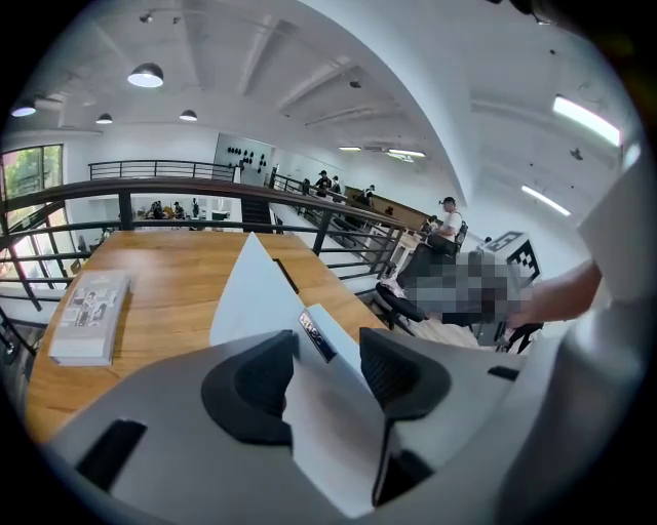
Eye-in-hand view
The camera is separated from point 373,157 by 223 in.
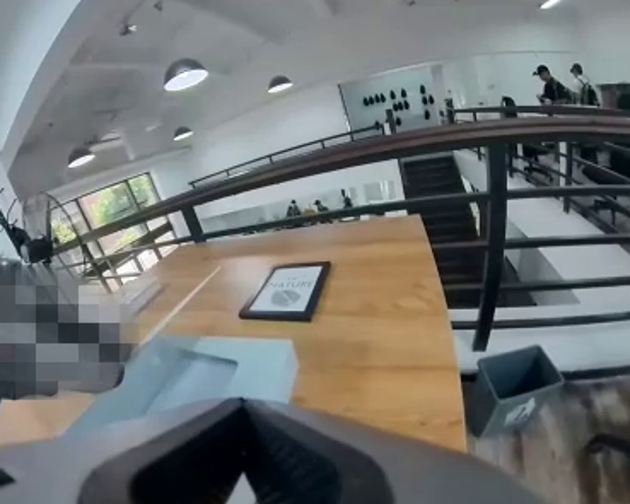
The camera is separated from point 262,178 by 39 in.
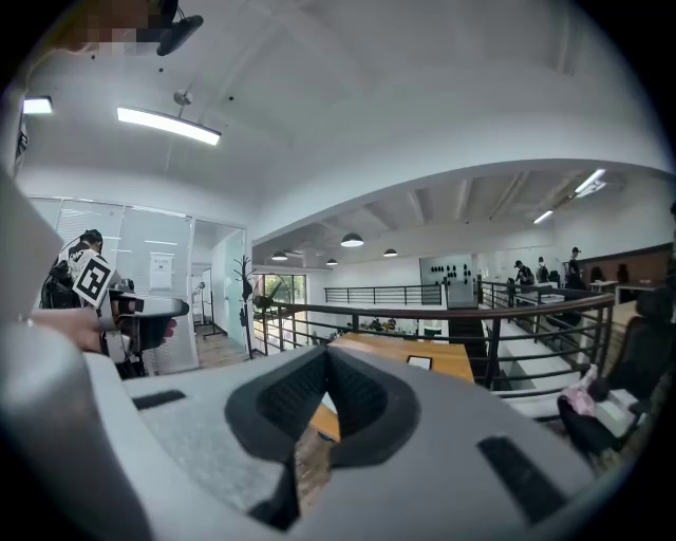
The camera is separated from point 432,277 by 252 in.
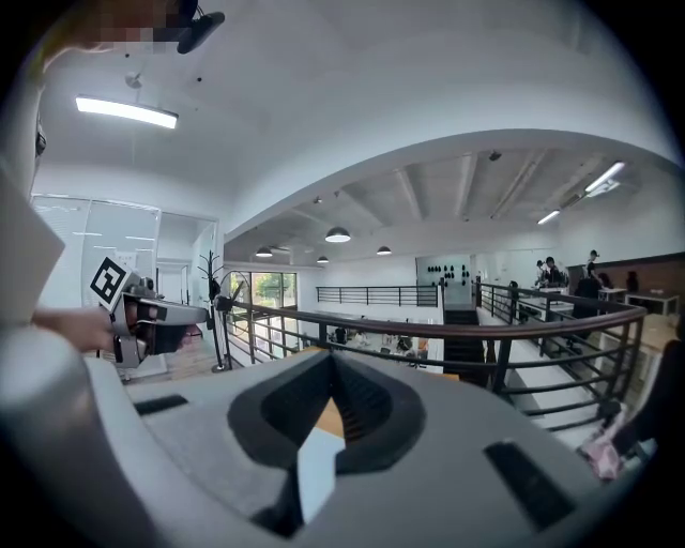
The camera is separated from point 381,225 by 233 in.
